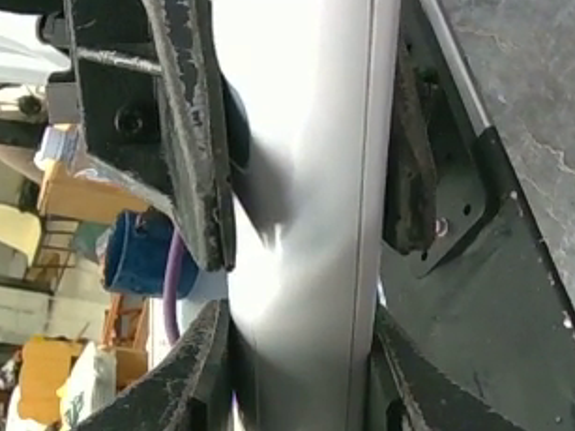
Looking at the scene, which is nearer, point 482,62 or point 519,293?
point 519,293

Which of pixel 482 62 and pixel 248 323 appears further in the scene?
pixel 482 62

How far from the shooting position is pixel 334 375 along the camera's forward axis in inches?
4.45

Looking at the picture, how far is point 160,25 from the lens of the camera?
108 millimetres

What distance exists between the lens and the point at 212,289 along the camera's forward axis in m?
0.735

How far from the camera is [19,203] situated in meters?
5.574

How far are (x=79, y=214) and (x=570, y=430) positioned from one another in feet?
2.563

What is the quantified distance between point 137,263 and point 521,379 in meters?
0.474

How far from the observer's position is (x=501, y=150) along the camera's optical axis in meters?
0.379

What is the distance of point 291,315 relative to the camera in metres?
0.109

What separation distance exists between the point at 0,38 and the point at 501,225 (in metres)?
0.256

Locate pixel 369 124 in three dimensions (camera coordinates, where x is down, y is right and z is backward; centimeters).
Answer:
(-1.2, 1.1, -9.4)

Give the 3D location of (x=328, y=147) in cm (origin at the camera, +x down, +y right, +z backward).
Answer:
(-0.9, 0.5, -9.4)

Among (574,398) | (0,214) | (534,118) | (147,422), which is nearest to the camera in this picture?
(147,422)

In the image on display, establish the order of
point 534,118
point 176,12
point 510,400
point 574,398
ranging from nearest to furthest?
point 176,12 → point 574,398 → point 510,400 → point 534,118

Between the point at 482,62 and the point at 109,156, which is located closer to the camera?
the point at 109,156

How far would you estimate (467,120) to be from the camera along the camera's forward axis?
16.17 inches

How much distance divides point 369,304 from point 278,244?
0.017 metres

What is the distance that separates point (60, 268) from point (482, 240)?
220.27 inches

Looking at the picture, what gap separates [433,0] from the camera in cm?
47.4

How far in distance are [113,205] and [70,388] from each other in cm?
212.9

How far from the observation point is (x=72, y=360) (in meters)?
3.350

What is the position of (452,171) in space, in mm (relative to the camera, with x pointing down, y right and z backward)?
(-24, 91, -400)
